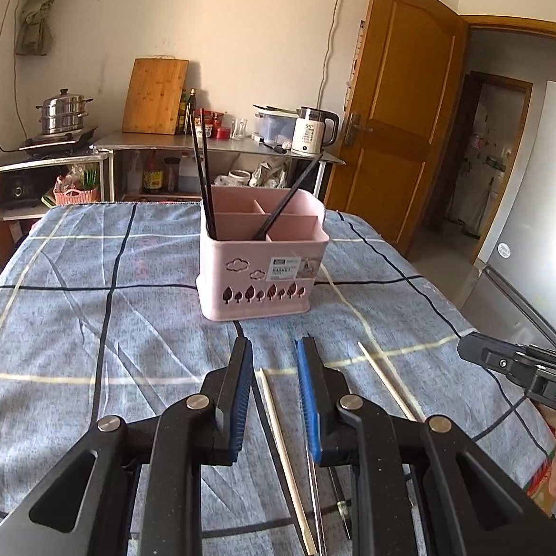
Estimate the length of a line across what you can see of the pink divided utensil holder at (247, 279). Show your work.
Real span ~ 17.1 cm
Edge pixels: (260, 317), (265, 188)
Span in the image = sqrt((265 - 260)**2 + (317 - 188)**2) = 129 px
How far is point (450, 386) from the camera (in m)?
0.310
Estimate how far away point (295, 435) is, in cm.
24.1
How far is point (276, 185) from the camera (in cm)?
169.0
